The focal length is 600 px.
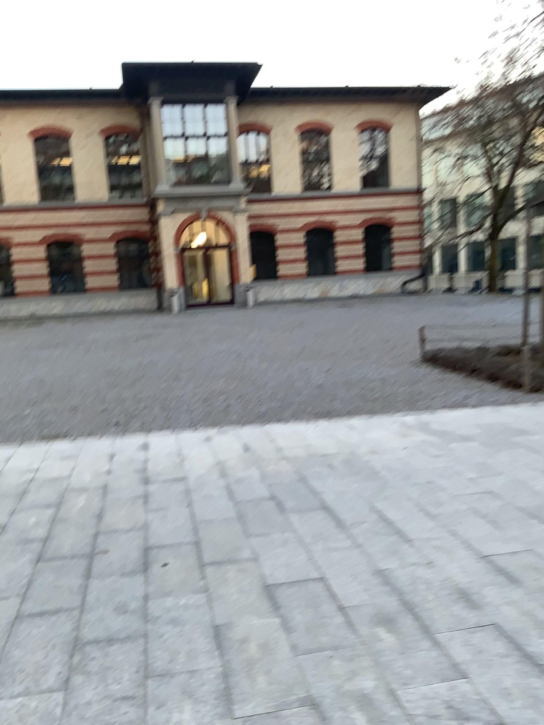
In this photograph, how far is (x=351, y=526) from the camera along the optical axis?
3.64 metres

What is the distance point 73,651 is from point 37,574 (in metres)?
0.81

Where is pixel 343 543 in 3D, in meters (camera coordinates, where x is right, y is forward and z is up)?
(0.41, 3.41, -1.07)

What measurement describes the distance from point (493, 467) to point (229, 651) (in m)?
2.91

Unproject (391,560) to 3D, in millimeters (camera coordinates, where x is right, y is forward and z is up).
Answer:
(635, 3189, -1089)

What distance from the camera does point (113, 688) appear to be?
226 cm

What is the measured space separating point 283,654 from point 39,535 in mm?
1934

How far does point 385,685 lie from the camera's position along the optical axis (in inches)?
88.0

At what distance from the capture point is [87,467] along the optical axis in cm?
495

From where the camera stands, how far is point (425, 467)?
15.5 ft

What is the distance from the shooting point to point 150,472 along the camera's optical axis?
15.6ft

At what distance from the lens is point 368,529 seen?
360cm

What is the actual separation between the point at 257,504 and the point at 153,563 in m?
0.98

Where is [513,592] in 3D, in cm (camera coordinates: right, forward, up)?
(114, 285, -112)

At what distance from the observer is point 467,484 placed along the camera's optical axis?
4312 mm

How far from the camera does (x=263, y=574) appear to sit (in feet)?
10.1
